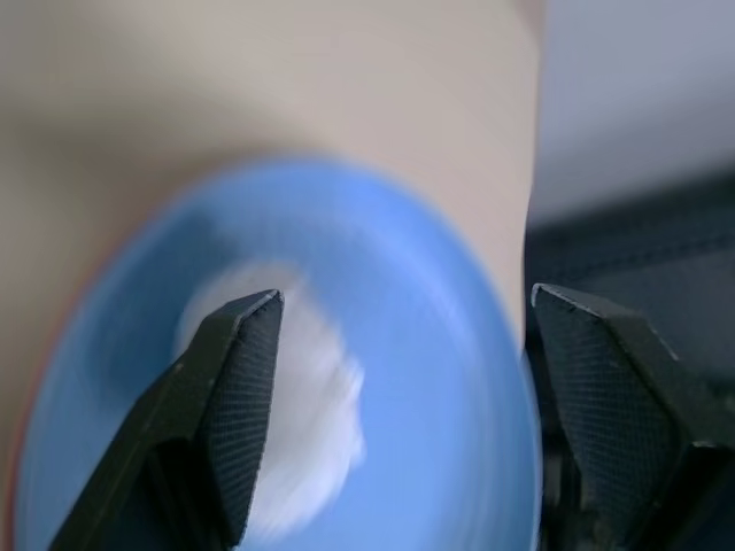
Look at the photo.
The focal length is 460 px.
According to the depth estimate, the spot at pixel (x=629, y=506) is 7 centimetres from the camera.
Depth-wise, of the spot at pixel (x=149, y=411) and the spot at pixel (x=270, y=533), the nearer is the spot at pixel (x=149, y=411).
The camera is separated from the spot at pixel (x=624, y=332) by 7 centimetres.
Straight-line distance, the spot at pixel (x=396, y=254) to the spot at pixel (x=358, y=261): 2 centimetres.
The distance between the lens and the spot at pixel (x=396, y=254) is 20 centimetres.
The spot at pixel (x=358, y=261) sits 19 centimetres from the camera.
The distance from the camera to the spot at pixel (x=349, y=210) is 18 centimetres.
